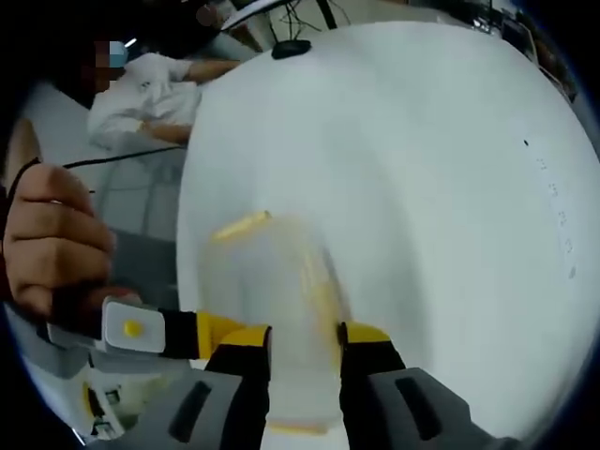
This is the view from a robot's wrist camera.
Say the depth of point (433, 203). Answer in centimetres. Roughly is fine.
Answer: 17 centimetres
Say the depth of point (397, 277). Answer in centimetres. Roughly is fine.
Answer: 17 centimetres
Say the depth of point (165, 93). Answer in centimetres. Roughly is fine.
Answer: 46 centimetres
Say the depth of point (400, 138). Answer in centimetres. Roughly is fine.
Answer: 20 centimetres
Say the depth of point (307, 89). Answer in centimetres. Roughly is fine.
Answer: 27 centimetres
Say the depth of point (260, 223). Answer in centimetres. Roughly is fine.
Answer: 24 centimetres
